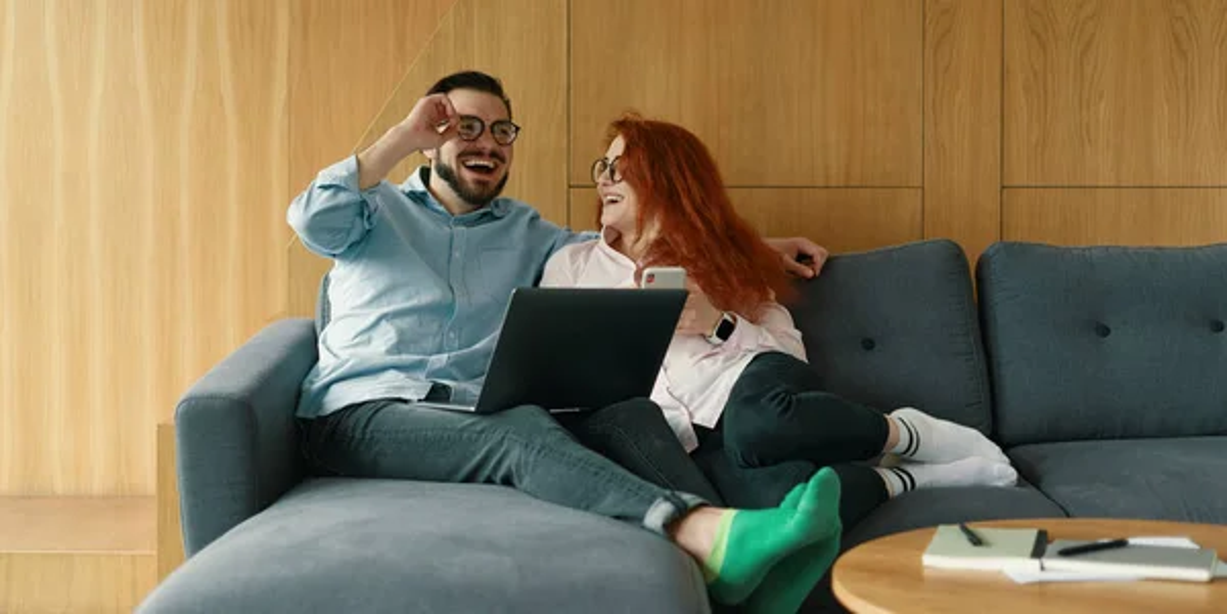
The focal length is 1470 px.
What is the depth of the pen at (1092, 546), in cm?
196.8
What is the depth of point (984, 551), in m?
1.96
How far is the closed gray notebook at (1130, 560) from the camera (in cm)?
188.5
